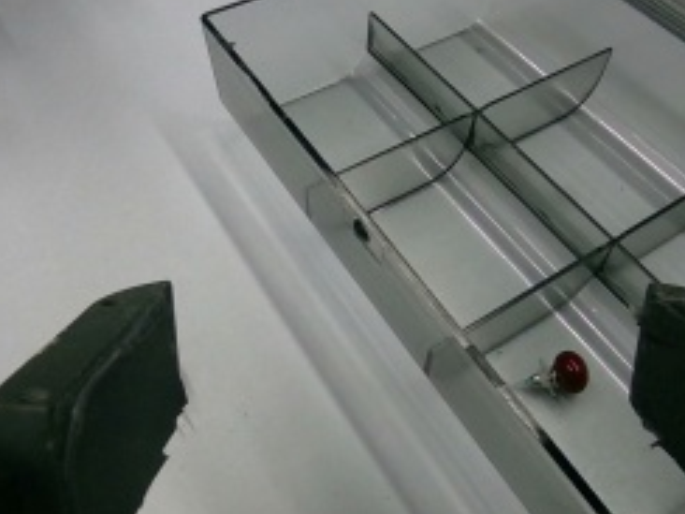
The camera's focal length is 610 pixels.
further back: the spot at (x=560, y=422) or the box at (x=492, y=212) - the box at (x=492, y=212)
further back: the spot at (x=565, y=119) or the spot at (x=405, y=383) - the spot at (x=565, y=119)
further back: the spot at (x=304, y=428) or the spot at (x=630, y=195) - the spot at (x=630, y=195)
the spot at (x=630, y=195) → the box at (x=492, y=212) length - 4.8 cm
